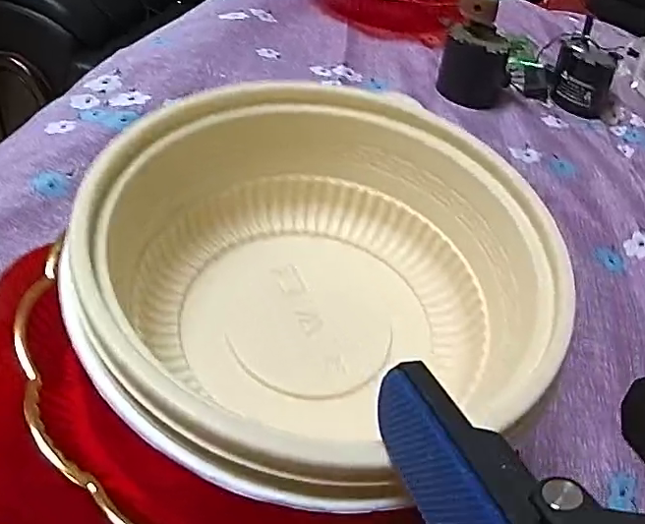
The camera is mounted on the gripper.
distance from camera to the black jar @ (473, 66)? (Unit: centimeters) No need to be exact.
Its depth is about 47 centimeters.
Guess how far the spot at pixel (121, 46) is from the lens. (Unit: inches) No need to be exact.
It's about 49 inches away.
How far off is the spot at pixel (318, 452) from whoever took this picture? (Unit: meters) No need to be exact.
0.12 meters, roughly.
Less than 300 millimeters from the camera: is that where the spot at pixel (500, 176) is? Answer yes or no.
Yes
